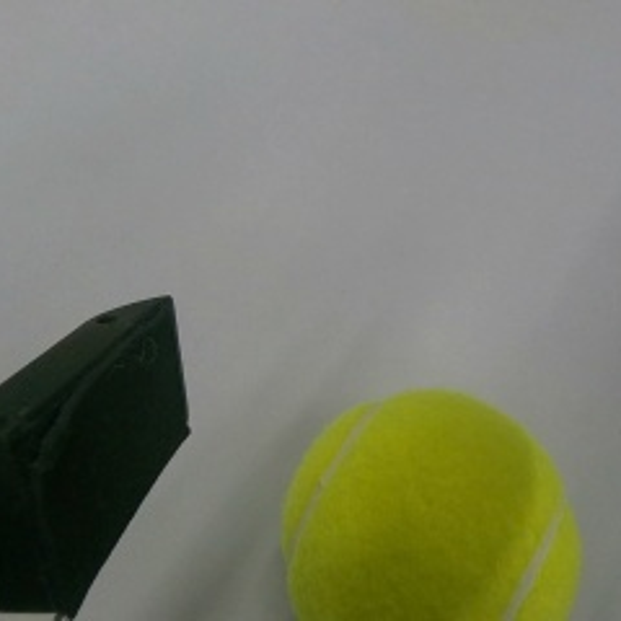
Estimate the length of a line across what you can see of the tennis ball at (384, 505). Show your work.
Physical size ≈ 5.9 cm
Endpoints: (285, 505), (567, 505)
Size in the image = 567 - 285 = 282 px
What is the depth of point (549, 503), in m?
0.112
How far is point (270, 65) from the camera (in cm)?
22.7
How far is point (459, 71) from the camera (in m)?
0.246
